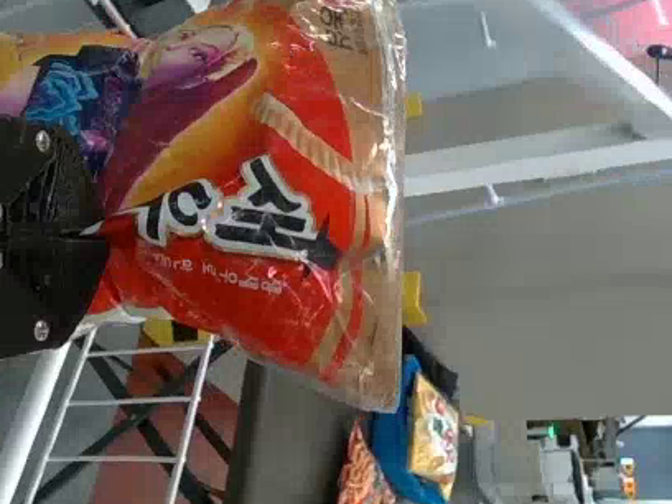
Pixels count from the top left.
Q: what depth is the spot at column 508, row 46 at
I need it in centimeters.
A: 177.5 cm.
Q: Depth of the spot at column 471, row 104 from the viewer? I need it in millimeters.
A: 1812 mm.
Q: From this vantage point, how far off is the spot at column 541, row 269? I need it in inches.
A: 55.9 in.
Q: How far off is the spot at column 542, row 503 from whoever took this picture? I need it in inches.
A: 266.6 in.
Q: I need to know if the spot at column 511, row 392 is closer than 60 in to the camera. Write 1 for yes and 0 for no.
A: 0
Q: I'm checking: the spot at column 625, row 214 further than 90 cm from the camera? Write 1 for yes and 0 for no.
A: 1
